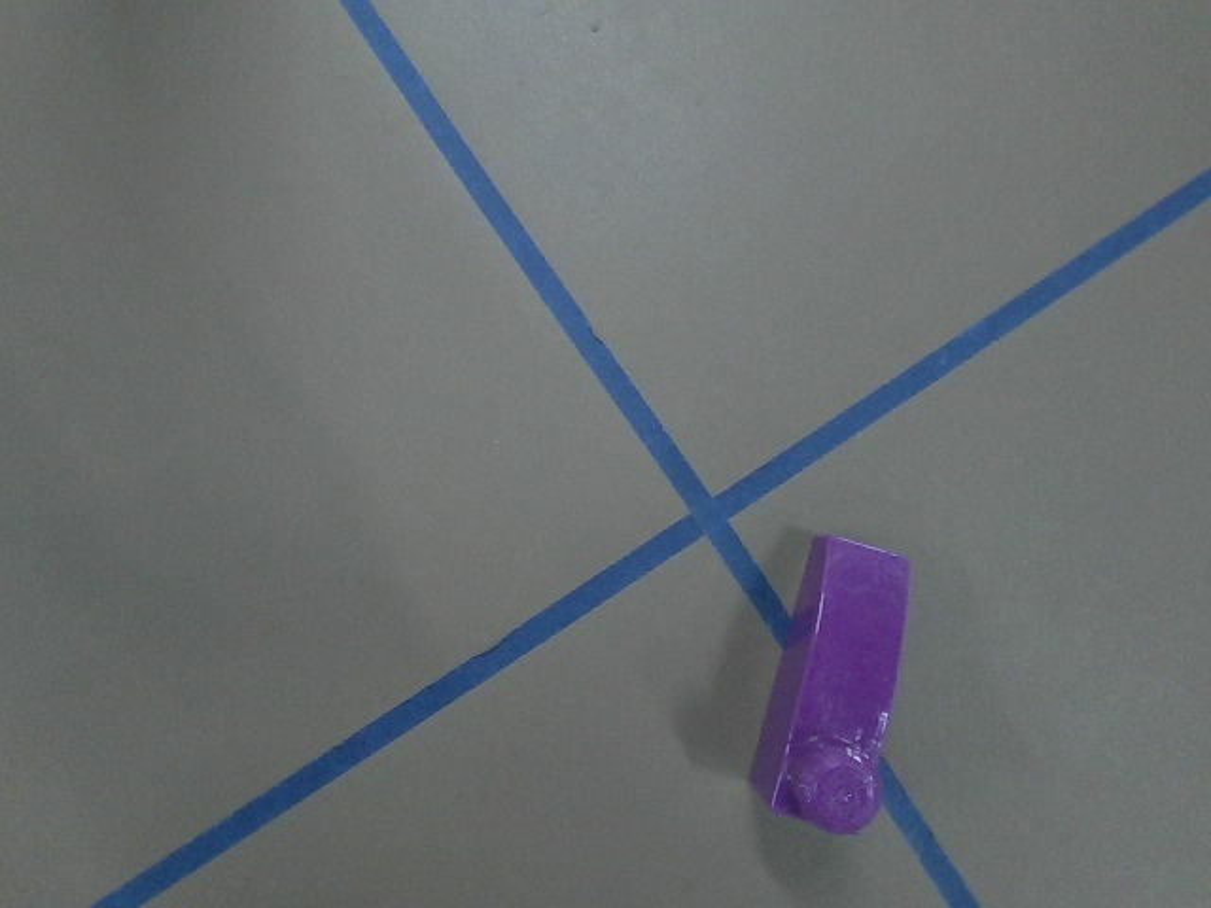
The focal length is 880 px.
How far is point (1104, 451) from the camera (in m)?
0.334
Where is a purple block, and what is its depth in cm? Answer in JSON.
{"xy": [835, 685], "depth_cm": 29.2}
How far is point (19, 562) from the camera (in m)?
0.328
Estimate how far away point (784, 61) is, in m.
0.349
